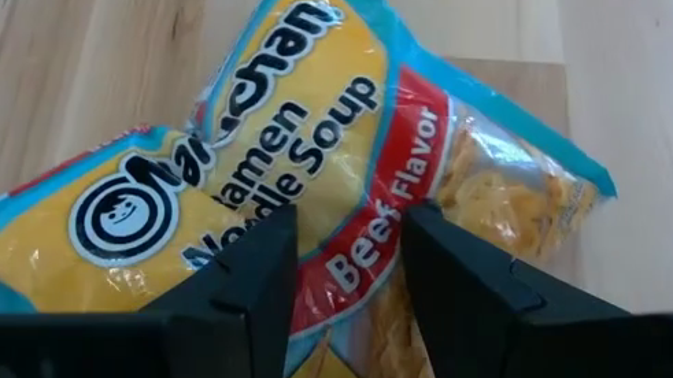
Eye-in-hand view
### Up or down relative to the camera picture to get the arm pointing at the crinkled packet at (348, 129)? Reply in plain English.
Head up to aim at the crinkled packet at (348, 129).

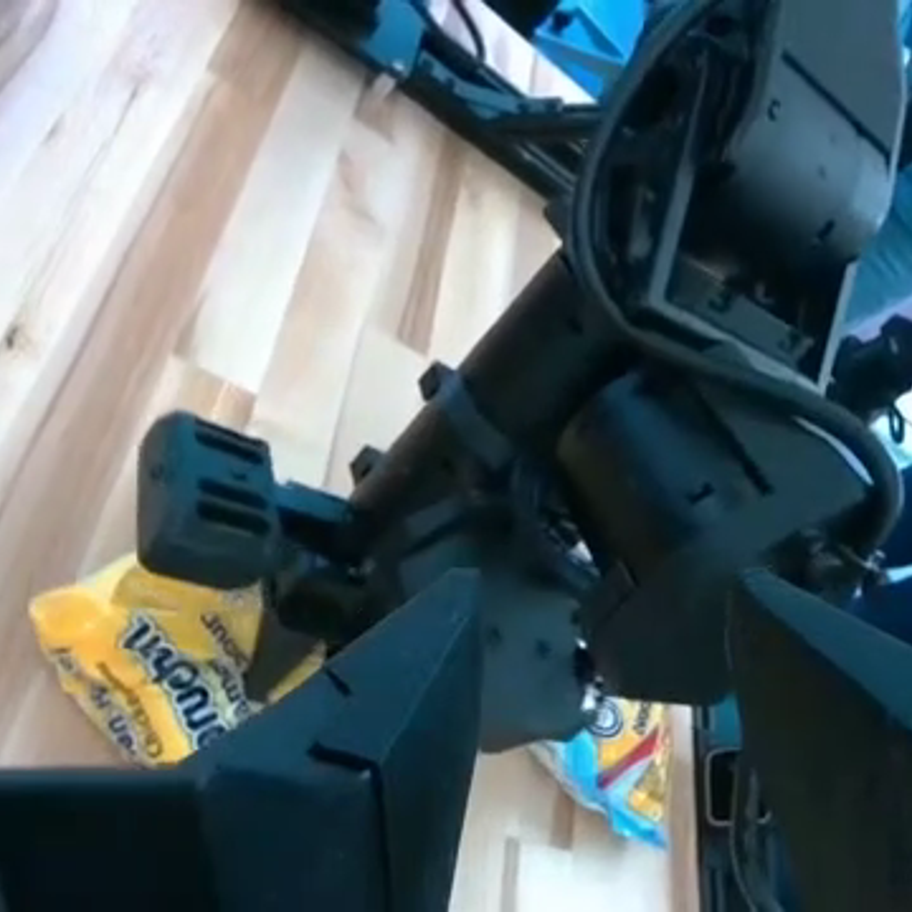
### Up or down relative to the camera picture to get the arm pointing at the packet at (609, 763)? Reply in plain English.
Head down to aim at the packet at (609, 763).

